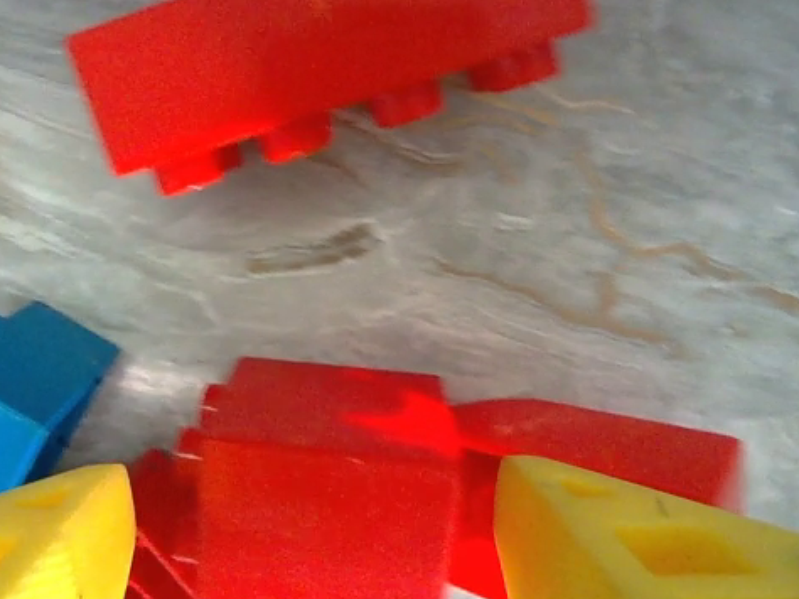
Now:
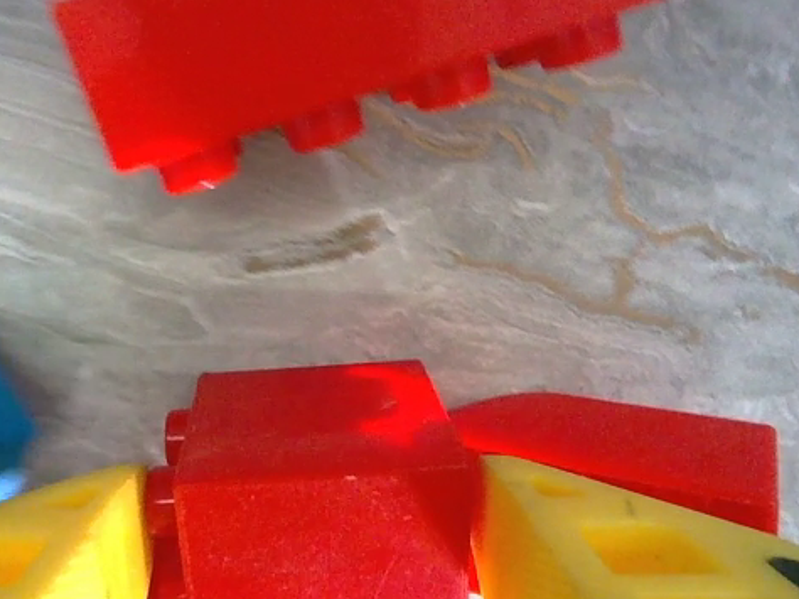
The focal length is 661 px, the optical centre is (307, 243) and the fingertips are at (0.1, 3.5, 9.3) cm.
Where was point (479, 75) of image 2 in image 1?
[429, 96]
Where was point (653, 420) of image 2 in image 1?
[634, 430]
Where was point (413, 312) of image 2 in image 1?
[402, 316]
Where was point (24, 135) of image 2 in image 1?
[65, 148]
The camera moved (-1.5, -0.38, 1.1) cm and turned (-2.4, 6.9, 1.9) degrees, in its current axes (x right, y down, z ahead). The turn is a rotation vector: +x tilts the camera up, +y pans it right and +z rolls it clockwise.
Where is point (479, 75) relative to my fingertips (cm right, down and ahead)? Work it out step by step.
Same point in image 1: (429, 96)
Lens distortion: small
Without the rotation = (429, 96) rotated by (2.4, -6.9, -1.9) degrees = (344, 66)
Shift in x = 344 - 479 = -135 px
Pixels from centre = 344 - 307 = 37 px
Depth = (focal length * move right - pixels from centre * move ahead) / shift = (661 * (-1.5) - 37 * 1.1) / (-135) = (-991.5 - 40.7) / (-135) = -1032.2 / (-135) = 7.6 cm
Right of the camera = (x - centre x) * depth / focal length = (479 - 307) * 7.6 / 661 = 2.0 cm
Down from the camera = (y - centre y) * depth / focal length = (75 - 243) * 7.6 / 661 = -1.9 cm
From the fingertips = (right, down, depth) - fingertips = (2.0, -1.9, 7.6) - (0.1, 3.5, 9.3) = (1.9, -5.4, -1.7) cm
Between the fingers? no
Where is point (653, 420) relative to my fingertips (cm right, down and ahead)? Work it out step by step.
Same point in image 1: (634, 430)
Lens distortion: small
Without the rotation = (634, 430) rotated by (2.4, -6.9, -1.9) degrees = (542, 383)
Shift in x = 542 - 653 = -111 px
Pixels from centre = 542 - 307 = 235 px
Depth = (focal length * move right - pixels from centre * move ahead) / shift = (661 * (-1.5) - 235 * 1.1) / (-111) = (-991.5 - 258.5) / (-111) = -1250 / (-111) = 11.3 cm
Right of the camera = (x - centre x) * depth / focal length = (653 - 307) * 11.3 / 661 = 5.9 cm
Down from the camera = (y - centre y) * depth / focal length = (420 - 243) * 11.3 / 661 = 3.0 cm
From the fingertips = (right, down, depth) - fingertips = (5.9, 3.0, 11.3) - (0.1, 3.5, 9.3) = (5.8, -0.5, 2.0) cm
Between the fingers? no
